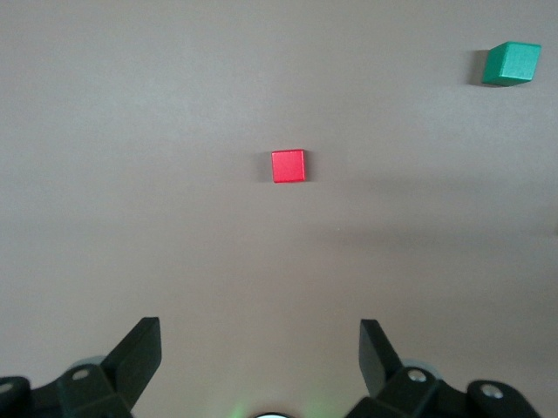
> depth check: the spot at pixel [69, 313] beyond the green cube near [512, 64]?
yes
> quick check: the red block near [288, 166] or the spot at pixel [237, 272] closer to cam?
the red block near [288, 166]
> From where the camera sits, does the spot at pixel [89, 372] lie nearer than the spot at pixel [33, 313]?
yes
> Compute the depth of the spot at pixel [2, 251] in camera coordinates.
64.1 centimeters
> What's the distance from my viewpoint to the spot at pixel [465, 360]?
64.6 centimeters
